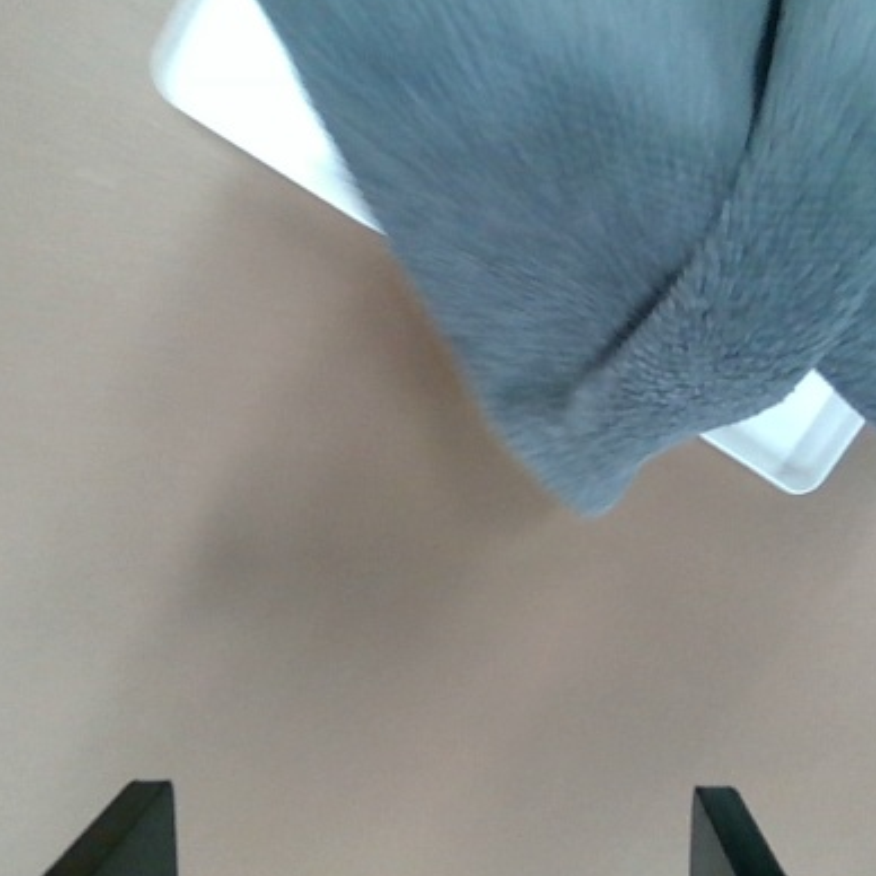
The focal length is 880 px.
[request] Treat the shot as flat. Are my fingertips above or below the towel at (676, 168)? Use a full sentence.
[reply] In the shot, the fingertips are below the towel at (676, 168).
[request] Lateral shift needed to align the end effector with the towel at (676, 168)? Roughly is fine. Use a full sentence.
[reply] The lateral shift required before the jaws line up with the towel at (676, 168) is 4cm to the right.
